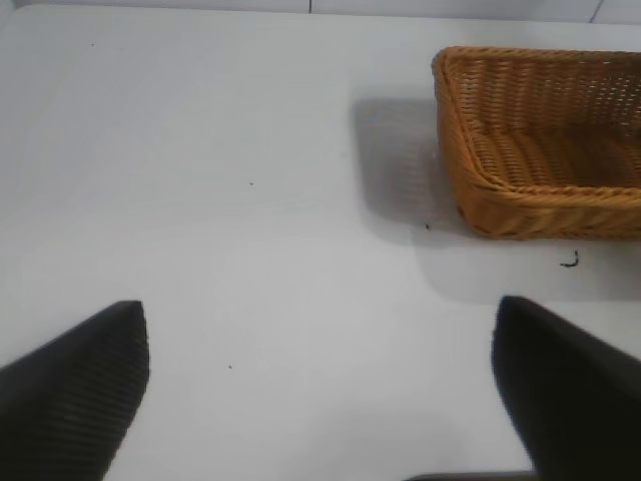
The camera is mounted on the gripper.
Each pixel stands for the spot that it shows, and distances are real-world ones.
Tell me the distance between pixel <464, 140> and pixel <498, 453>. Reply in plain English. roughly 23.0 cm
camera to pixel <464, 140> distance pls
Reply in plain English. It's roughly 41.3 cm from the lens.
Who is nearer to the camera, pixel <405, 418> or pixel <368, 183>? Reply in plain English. The closer one is pixel <405, 418>.
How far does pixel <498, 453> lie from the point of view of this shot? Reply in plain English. About 34.8 cm.
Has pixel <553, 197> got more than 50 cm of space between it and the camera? No
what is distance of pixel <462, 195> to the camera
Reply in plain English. Maybe 42.1 cm.
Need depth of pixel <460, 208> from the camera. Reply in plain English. 44.4 cm.
